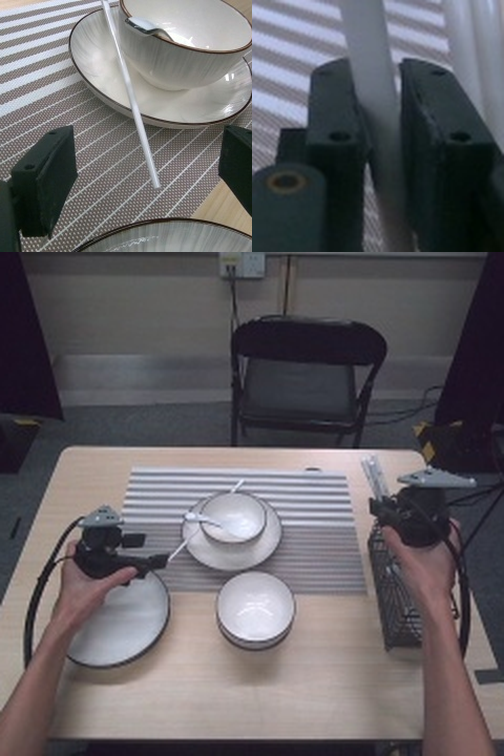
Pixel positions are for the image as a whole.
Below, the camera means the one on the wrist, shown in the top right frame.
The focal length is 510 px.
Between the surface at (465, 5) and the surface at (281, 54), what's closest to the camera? the surface at (465, 5)
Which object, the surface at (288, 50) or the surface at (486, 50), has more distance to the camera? the surface at (288, 50)
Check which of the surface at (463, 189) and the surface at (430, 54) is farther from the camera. the surface at (430, 54)
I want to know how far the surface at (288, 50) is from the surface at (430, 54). 10cm
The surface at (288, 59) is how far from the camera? 33cm
